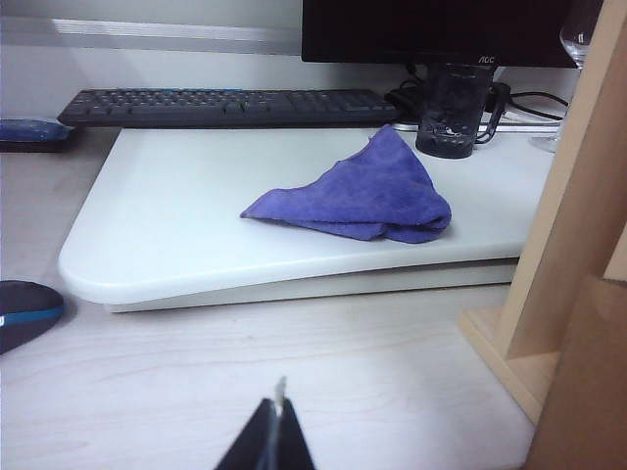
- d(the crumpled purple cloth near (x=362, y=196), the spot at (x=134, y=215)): 192 millimetres
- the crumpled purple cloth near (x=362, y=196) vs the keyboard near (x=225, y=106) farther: the keyboard
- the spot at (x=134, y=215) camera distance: 375 millimetres
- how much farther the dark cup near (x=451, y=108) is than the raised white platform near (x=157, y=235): 168 millimetres
